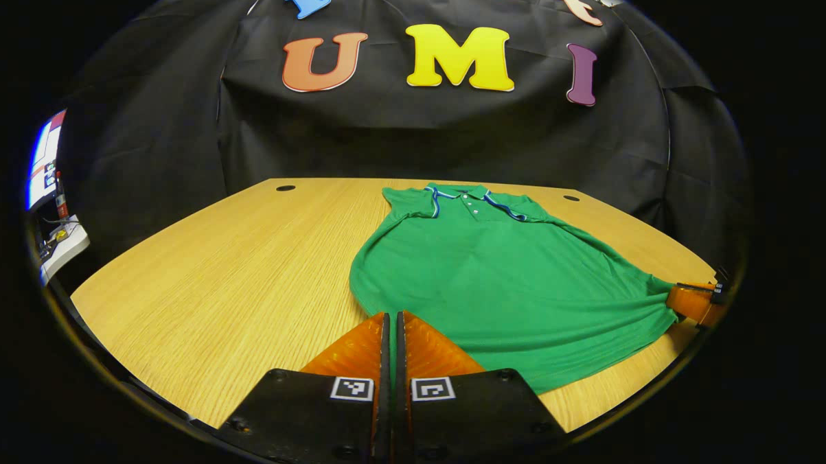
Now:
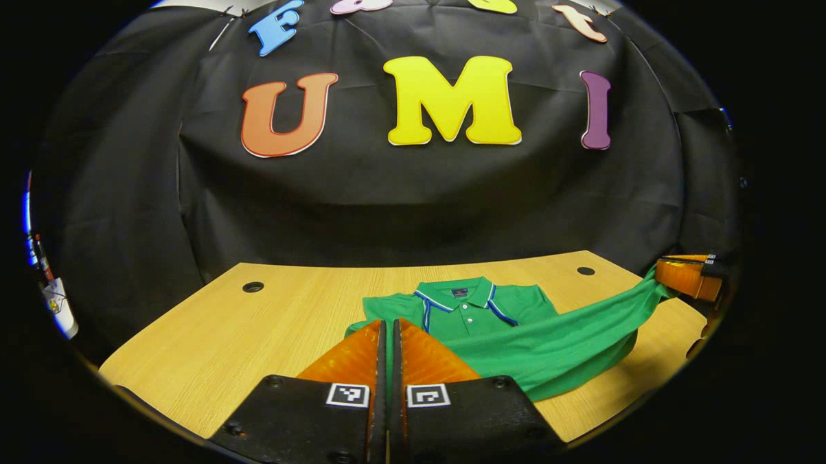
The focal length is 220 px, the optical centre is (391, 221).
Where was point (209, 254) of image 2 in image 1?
[238, 174]
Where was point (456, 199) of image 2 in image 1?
[459, 128]
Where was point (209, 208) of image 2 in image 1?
[242, 138]
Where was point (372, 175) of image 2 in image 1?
[393, 106]
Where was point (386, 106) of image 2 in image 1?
[406, 58]
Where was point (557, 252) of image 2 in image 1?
[547, 186]
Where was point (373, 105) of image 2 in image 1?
[395, 57]
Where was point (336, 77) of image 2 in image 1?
[366, 36]
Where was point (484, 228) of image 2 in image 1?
[482, 154]
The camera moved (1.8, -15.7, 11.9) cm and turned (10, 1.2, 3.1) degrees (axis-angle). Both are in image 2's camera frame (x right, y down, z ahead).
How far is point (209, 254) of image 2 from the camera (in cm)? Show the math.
In image 1: (238, 174)
Lens distortion: too large to triangulate
Estimated depth: about 56.4 cm
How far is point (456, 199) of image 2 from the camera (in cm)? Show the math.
In image 1: (459, 128)
Lens distortion: too large to triangulate
Estimated depth: about 50.6 cm
